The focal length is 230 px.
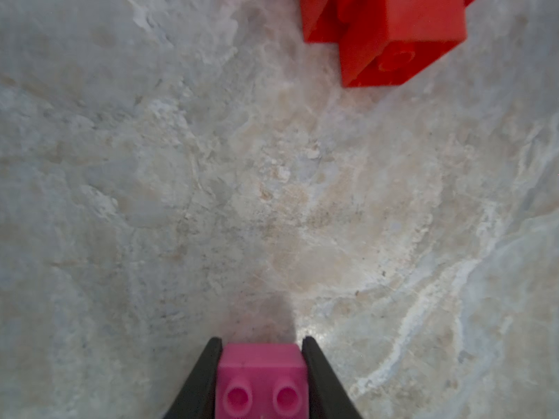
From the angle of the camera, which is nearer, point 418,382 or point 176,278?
point 176,278

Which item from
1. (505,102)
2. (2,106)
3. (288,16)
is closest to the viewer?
(2,106)

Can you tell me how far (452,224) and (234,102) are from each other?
0.123 m

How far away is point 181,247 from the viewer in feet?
0.309

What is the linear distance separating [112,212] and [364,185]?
110 millimetres

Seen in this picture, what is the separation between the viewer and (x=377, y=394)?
116 millimetres

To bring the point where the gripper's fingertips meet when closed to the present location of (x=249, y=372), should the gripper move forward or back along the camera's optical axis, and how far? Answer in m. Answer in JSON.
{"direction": "back", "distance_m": 0.017}

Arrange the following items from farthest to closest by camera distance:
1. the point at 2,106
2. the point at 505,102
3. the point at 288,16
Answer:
the point at 505,102
the point at 288,16
the point at 2,106

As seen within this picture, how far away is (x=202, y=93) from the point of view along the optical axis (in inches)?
3.81

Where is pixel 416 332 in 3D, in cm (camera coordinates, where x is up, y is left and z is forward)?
(-5.8, -6.8, 12.2)

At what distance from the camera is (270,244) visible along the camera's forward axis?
0.340ft

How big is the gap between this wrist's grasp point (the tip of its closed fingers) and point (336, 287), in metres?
0.041

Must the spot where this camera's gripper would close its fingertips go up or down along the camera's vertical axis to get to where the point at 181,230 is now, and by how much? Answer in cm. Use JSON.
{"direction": "up", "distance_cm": 4.4}

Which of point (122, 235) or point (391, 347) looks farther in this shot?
point (391, 347)

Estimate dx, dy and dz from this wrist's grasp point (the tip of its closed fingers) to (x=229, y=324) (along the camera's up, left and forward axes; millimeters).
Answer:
(6, 15, 4)

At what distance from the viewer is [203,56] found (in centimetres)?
9.7

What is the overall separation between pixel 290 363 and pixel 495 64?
0.174m

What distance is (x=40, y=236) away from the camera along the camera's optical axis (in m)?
0.081

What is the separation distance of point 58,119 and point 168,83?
4.3 centimetres

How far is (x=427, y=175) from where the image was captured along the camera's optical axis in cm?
12.4

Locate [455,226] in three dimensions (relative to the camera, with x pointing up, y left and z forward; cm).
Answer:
(-0.8, -9.0, 12.8)

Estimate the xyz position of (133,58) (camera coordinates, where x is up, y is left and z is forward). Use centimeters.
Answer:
(5.6, 5.8, 9.0)

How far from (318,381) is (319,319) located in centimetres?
3.9

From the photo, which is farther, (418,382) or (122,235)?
(418,382)

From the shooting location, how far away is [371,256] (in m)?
0.116

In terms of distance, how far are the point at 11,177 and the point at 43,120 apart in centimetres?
2.3

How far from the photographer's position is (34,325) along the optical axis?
80 millimetres
